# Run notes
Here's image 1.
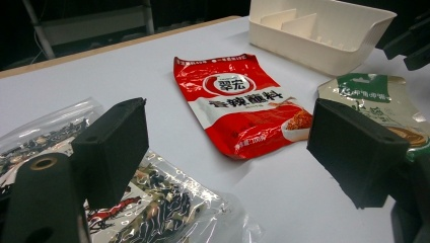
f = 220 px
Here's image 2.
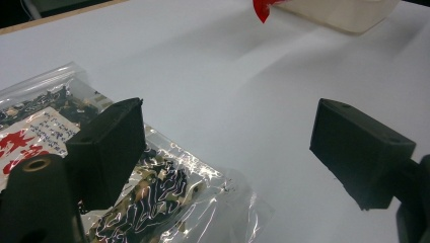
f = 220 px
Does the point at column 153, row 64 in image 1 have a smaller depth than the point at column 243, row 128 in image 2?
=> no
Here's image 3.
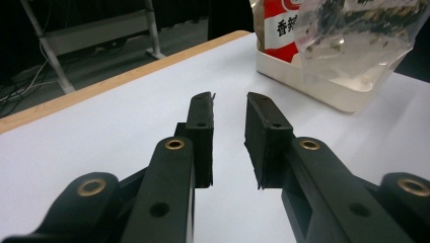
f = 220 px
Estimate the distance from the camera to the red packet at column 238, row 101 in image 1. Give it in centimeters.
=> ~30.3 cm
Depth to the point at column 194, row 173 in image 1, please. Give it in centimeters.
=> ~21.9 cm
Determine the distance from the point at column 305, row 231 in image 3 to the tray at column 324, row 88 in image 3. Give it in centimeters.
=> ~35.2 cm
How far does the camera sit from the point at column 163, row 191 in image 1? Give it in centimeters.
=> ~18.9 cm
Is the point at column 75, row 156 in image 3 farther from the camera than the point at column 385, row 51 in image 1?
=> no
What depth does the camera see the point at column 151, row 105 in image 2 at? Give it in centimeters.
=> ~22.1 cm
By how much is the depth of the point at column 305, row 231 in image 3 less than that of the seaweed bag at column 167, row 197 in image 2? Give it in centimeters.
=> 7.9 cm
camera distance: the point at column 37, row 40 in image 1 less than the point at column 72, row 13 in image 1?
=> yes
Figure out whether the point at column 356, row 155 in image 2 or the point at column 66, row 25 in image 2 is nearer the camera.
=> the point at column 356, row 155 in image 2
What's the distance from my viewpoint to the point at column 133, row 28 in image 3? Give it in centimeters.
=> ~169.7 cm
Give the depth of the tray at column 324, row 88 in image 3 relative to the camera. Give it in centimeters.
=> ~37.0 cm
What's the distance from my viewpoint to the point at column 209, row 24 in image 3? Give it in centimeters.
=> ~151.6 cm
